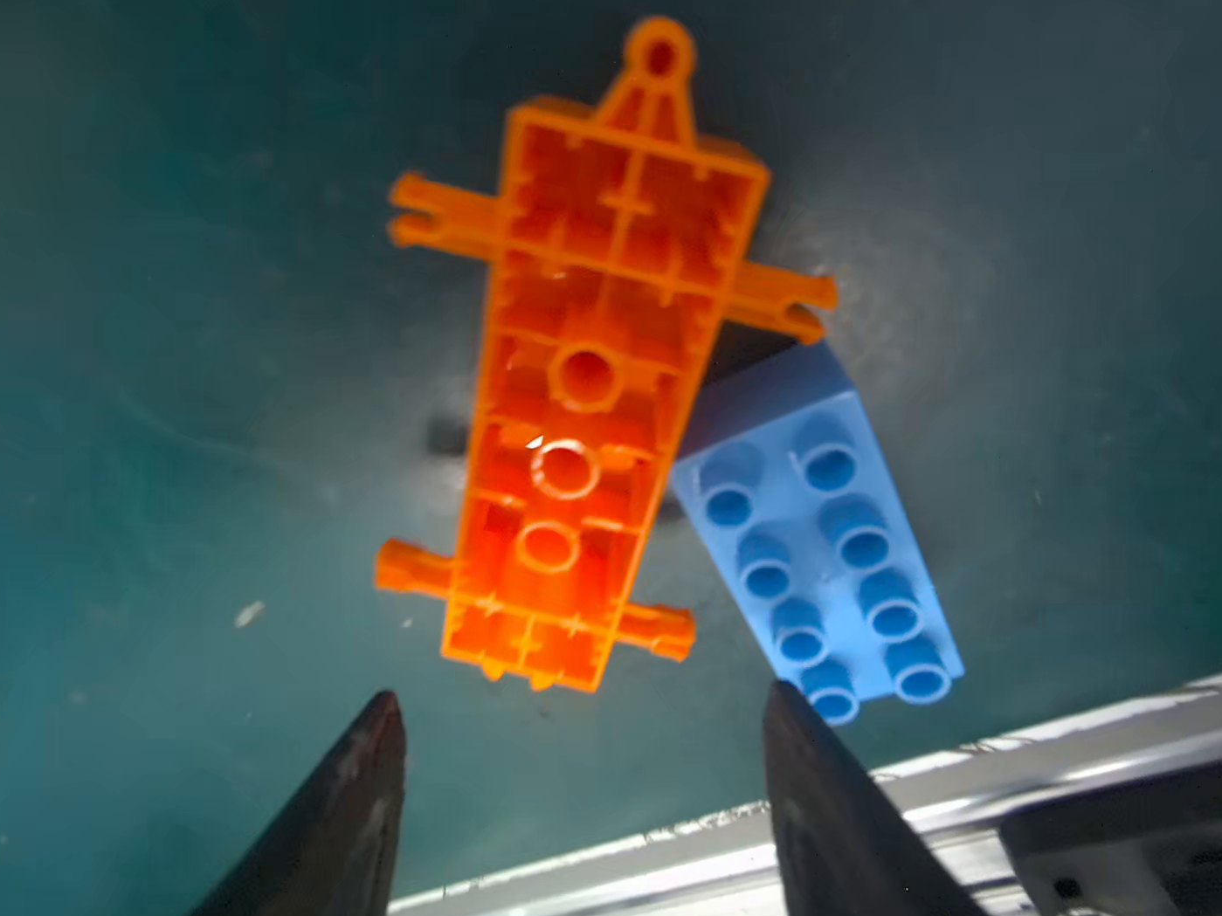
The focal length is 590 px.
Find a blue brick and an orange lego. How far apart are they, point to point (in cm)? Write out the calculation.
Blue brick: at (785, 492), depth: about 9.8 cm
Orange lego: at (610, 234), depth: about 8.1 cm
Offset in the image plane: about 4.7 cm
Depth offset = 9.8 - 8.1 = 1.7 cm
Total distance = sqrt(offset in the image plane^2 + depth offset^2) = sqrt(4.7^2 + 1.7^2) = 5.0 cm
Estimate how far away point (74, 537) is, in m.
0.146
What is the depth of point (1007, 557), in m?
0.121
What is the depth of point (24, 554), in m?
0.151
